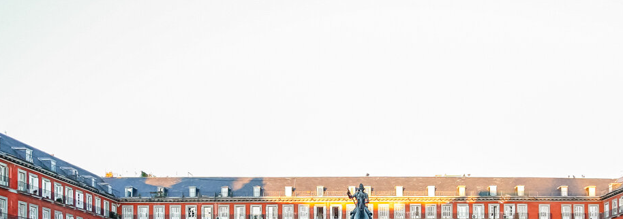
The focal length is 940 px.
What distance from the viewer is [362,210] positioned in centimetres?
3730

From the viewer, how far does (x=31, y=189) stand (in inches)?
2958

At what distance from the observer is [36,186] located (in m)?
76.1

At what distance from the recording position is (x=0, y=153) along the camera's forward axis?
227 feet

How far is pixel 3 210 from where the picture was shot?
69431 mm

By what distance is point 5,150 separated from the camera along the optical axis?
73.8 metres
